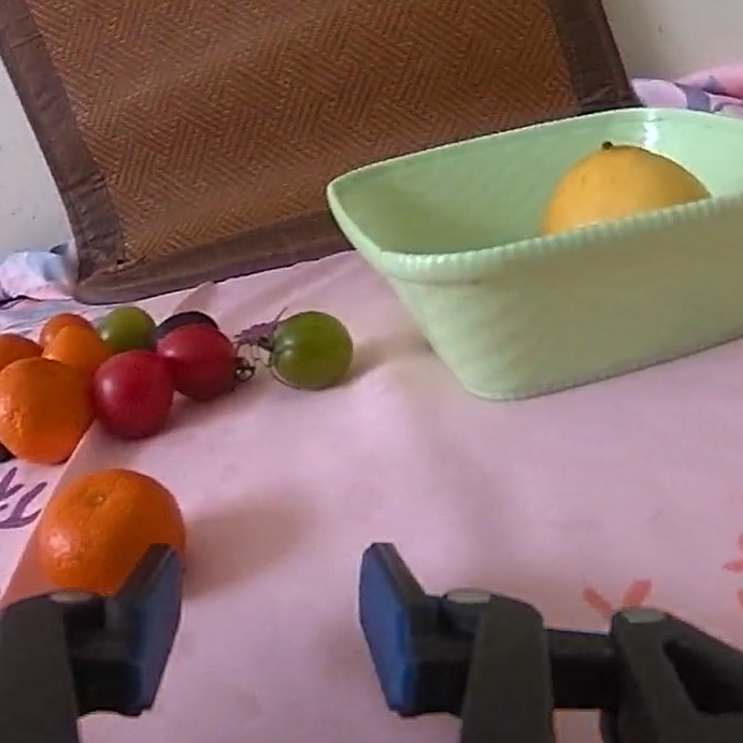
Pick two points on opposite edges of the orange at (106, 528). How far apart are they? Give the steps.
Physical span ≈ 4.0 cm
Edges: (40, 565), (171, 493)
Span in the image = √((171 - 40)² + (565 - 493)²) = 149 px
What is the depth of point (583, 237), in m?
0.20
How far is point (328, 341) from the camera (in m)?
0.28
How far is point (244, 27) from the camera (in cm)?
48.8
